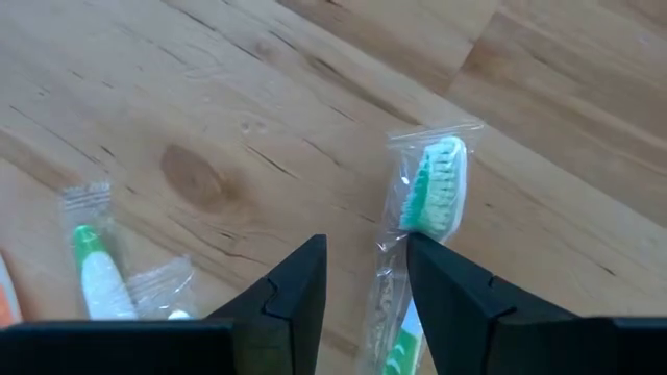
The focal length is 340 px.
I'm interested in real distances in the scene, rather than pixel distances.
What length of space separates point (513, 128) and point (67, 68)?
0.153m

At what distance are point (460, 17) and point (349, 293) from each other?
0.096 metres

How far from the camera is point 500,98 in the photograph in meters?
0.102

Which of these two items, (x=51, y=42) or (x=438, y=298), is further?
(x=51, y=42)

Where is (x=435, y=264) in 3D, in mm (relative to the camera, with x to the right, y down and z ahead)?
(23, 19, 82)

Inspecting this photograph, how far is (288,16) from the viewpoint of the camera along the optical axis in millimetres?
106

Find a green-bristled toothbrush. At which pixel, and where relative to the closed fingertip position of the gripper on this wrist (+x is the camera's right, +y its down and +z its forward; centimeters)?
[429,186], offset (1.7, -1.9, -0.5)

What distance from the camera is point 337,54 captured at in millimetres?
106

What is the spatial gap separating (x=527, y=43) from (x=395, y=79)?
0.131 feet

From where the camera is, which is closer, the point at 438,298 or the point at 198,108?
the point at 438,298

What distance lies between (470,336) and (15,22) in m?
0.173

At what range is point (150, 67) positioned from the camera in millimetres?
114

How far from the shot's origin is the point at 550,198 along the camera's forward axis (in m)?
0.105

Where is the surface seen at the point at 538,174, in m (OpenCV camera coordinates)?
(0.062, -0.004, 0.104)

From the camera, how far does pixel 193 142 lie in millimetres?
117

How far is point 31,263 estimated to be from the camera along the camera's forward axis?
132mm

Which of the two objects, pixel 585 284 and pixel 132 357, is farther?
pixel 585 284

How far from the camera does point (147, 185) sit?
121mm
